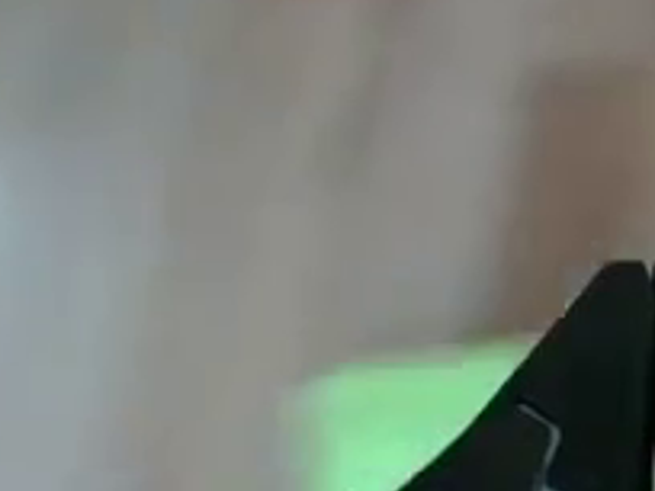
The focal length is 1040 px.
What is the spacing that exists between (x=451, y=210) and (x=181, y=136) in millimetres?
75

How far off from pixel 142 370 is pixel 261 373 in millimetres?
30

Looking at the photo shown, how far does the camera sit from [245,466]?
0.247m

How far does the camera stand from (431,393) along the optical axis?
0.763ft

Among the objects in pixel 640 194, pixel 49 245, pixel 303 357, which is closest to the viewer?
pixel 640 194

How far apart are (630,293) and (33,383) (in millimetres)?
207

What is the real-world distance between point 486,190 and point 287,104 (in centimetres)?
5.8

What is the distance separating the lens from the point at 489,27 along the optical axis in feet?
0.809

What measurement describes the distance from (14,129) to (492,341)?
14.3 centimetres

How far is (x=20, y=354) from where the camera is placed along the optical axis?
277 millimetres

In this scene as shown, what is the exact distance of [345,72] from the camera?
260 mm

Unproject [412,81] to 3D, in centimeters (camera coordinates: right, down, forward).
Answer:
(2.1, -4.0, 25.2)

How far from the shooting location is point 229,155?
0.878 feet

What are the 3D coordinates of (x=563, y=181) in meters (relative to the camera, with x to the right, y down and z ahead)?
(0.053, -0.014, 0.231)

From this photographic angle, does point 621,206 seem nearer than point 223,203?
Yes

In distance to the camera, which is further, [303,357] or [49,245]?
[49,245]

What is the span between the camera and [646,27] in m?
0.230

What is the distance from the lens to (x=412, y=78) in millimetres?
252

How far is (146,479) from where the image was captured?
256 millimetres

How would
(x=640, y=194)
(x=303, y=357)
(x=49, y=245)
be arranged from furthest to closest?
(x=49, y=245)
(x=303, y=357)
(x=640, y=194)

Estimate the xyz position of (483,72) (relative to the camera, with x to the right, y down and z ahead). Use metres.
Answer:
(0.037, -0.041, 0.245)

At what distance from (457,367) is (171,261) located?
0.253 ft

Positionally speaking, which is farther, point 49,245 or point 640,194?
point 49,245
